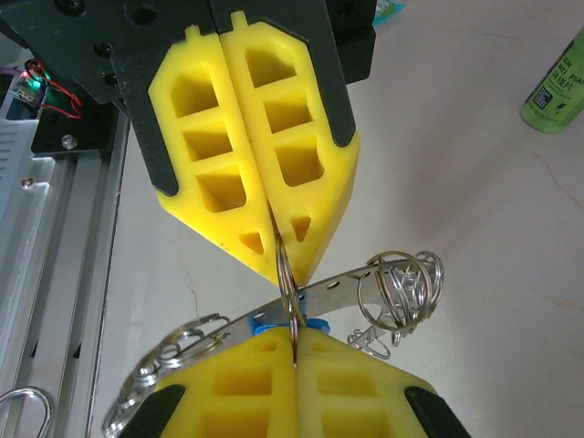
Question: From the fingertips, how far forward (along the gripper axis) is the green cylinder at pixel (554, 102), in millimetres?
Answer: Around 300 millimetres

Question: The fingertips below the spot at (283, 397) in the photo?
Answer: No

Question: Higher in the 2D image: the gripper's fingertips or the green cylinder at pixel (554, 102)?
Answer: The green cylinder at pixel (554, 102)

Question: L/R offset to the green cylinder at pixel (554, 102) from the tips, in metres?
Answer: Right 0.257 metres

